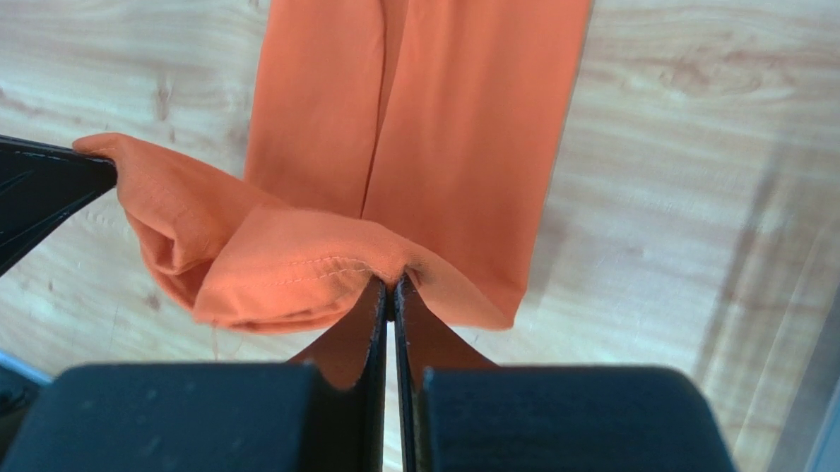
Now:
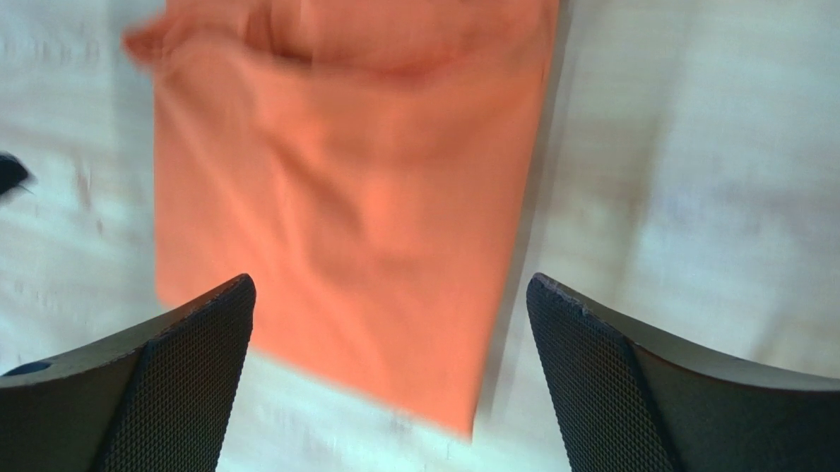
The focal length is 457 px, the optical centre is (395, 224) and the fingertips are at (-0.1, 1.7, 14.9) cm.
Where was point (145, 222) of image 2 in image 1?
[222, 128]
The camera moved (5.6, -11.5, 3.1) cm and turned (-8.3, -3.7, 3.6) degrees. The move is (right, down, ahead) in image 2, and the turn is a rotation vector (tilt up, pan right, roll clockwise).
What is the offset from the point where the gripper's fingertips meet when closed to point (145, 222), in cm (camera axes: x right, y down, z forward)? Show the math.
Same point in image 1: (222, 128)
Lens distortion: small
Without the rotation = (222, 128) rotated by (8.3, 3.7, -3.6) degrees = (241, 70)
Disparity in y = 70 - 222 = -152 px
Pixels from centre = 70 - 224 = -154 px
Depth = (focal length × move down - pixels from centre × move ahead) / disparity = (457 × (-11.5) - (-154) × 3.1) / (-152) = (-5255.5 - (-477.4)) / (-152) = -4778.1 / (-152) = 31.4 cm
Right of the camera = (x - centre x) × depth / focal length = (145 - 395) × 31.4 / 457 = -17.2 cm
Down from the camera = (y - centre y) × depth / focal length = (222 - 224) × 31.4 / 457 = -0.1 cm
From the fingertips = (right, down, depth) - fingertips = (-17.2, -0.1, 31.4) - (-0.1, 1.7, 14.9) = (-17.1, -1.8, 16.5) cm
Would the fingertips close on that exact spot? no
